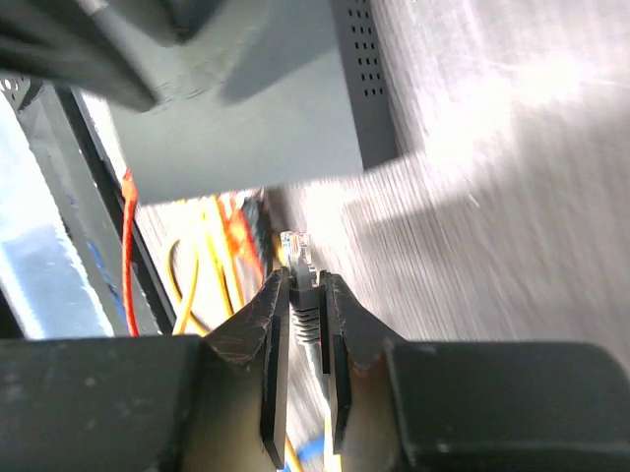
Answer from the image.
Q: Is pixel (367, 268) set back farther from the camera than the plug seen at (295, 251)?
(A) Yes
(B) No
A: A
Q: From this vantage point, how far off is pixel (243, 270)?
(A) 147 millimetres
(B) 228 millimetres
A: B
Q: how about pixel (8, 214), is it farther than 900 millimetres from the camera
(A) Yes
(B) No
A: B
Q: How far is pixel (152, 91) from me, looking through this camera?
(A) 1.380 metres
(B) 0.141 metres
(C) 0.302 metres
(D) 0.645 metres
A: B
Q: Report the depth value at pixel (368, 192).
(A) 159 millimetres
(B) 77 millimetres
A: A
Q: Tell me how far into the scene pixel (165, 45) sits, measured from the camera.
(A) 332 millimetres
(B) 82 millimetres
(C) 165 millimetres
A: C
